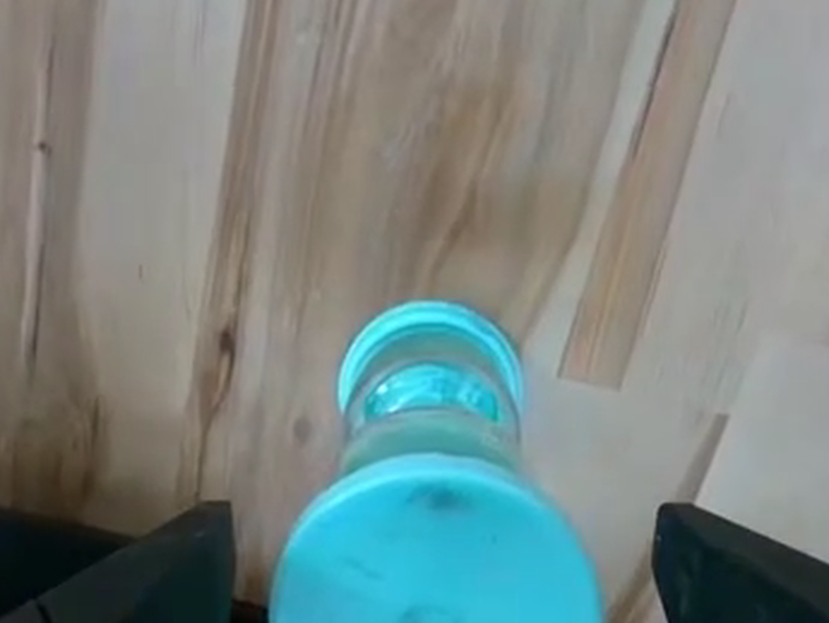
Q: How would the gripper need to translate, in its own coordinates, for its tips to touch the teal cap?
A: 0.1 inches left / 0.1 inches down / 0.4 inches back
